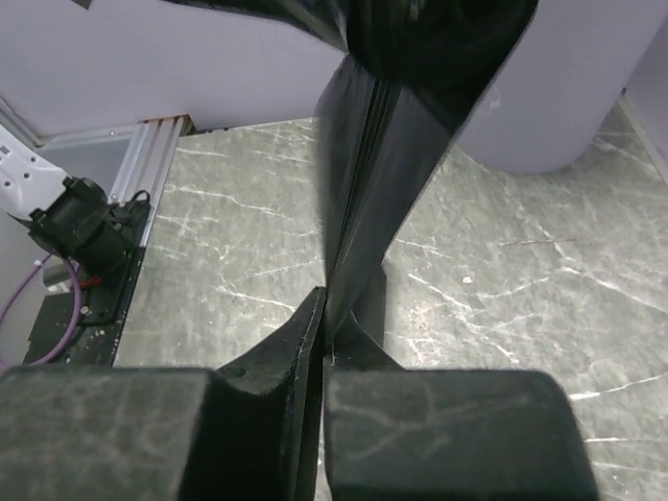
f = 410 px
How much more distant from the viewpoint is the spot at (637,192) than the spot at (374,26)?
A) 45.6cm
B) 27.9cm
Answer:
A) 45.6cm
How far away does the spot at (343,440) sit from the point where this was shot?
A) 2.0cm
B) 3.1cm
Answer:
B) 3.1cm
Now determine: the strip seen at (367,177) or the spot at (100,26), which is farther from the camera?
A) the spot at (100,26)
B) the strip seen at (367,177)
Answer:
A) the spot at (100,26)
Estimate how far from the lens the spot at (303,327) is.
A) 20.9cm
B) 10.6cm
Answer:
B) 10.6cm
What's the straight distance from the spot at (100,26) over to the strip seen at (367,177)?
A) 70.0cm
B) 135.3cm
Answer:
A) 70.0cm
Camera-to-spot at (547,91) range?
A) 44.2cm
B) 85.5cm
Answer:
A) 44.2cm
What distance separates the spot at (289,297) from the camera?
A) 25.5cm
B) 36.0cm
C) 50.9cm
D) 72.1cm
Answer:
C) 50.9cm
